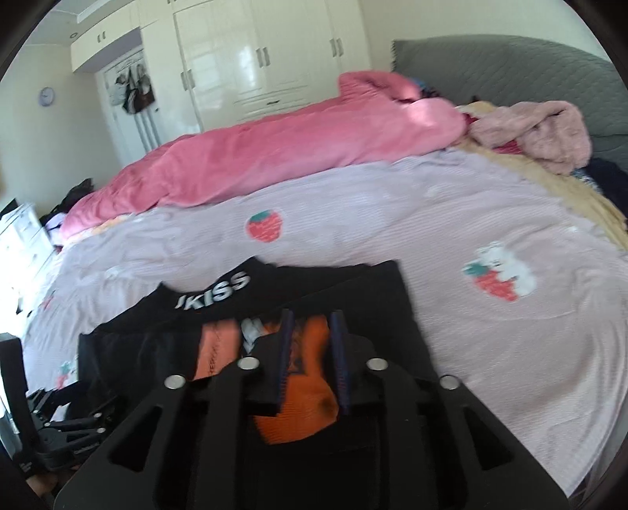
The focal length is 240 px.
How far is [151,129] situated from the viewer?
7.521ft

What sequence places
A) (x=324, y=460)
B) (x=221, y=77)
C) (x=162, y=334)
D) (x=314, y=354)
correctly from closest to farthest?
(x=324, y=460) < (x=314, y=354) < (x=162, y=334) < (x=221, y=77)

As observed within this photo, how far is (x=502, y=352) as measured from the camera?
14.6 cm

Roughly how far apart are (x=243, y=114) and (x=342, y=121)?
2.23 meters

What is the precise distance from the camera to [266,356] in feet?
0.27

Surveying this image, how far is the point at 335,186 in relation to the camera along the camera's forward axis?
40.3 centimetres

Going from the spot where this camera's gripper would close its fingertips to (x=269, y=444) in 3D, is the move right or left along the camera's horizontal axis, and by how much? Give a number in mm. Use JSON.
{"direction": "left", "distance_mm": 30}

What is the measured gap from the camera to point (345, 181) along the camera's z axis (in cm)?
40.8

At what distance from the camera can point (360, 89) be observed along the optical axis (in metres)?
0.88

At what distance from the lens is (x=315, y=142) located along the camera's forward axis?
418 millimetres

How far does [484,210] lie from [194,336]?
422 mm

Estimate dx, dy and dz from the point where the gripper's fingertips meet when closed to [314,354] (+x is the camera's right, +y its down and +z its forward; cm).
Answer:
(0.1, 3.5, 4.1)

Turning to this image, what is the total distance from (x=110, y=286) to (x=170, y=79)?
8.349 feet

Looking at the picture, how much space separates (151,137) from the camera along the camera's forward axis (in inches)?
92.94

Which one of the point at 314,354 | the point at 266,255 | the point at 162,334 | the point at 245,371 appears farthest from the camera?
the point at 266,255

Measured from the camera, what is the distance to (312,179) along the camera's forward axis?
43.2 centimetres

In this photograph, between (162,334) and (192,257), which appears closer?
(162,334)

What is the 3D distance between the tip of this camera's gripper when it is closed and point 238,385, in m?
0.07

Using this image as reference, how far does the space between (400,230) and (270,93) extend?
249.8 centimetres

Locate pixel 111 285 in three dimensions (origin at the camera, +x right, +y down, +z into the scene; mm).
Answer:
(-348, 47, 309)

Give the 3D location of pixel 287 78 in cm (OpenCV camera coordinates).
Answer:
(-25.6, -188.1, 199.2)

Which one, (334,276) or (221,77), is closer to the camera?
(334,276)

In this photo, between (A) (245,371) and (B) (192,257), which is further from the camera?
(B) (192,257)

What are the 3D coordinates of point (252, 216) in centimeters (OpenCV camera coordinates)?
(-9.7, -6.8, 37.9)

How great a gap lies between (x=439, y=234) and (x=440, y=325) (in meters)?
0.14

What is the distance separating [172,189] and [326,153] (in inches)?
14.69

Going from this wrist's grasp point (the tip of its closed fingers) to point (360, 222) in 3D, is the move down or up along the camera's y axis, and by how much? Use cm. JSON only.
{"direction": "up", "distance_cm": 8.6}
